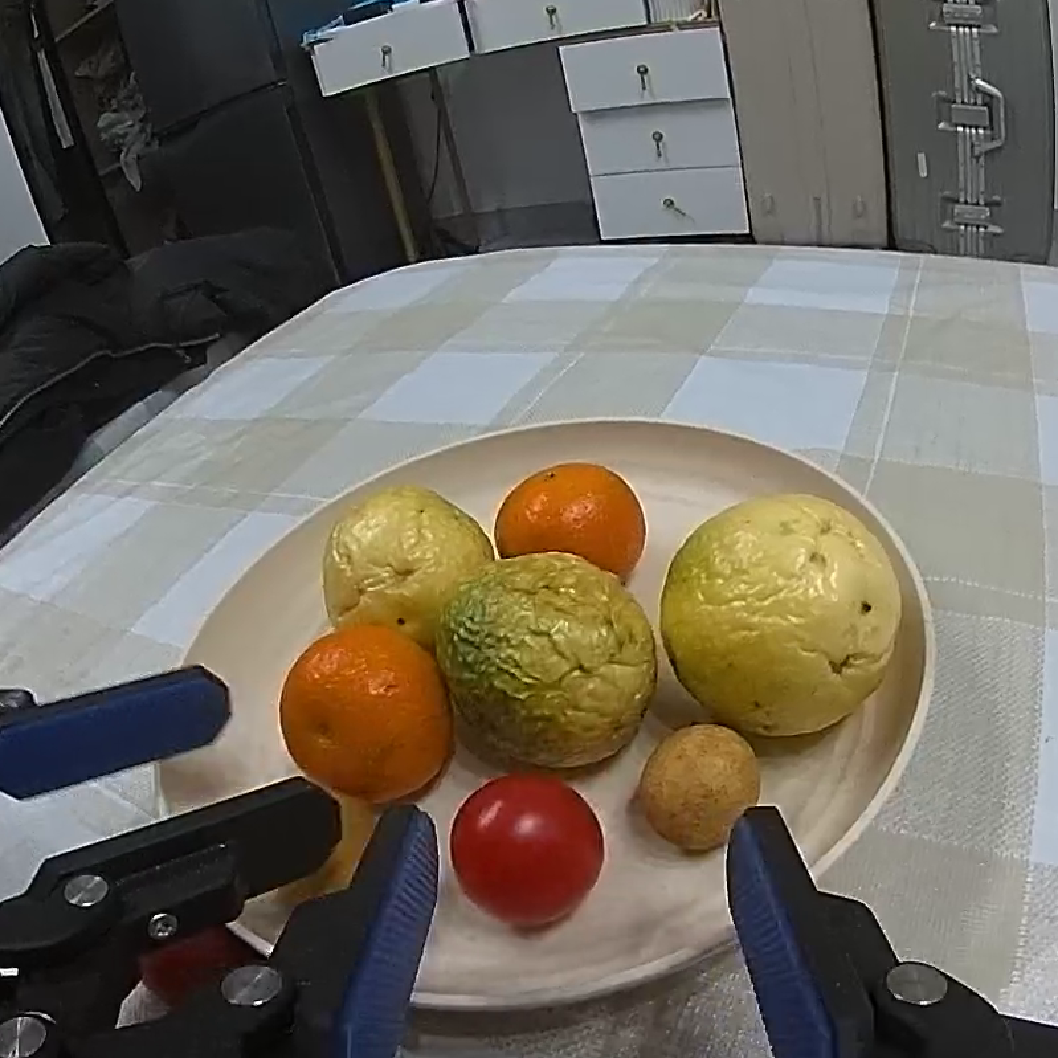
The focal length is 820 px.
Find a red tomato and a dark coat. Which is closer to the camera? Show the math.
Red tomato: pixel (525, 844), depth: about 14.9 cm
Dark coat: pixel (40, 378), depth: about 61.8 cm
Comparison: 14.9 < 61.8
Answer: red tomato
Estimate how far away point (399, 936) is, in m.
0.098
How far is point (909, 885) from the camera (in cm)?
16.0
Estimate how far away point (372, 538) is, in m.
0.203
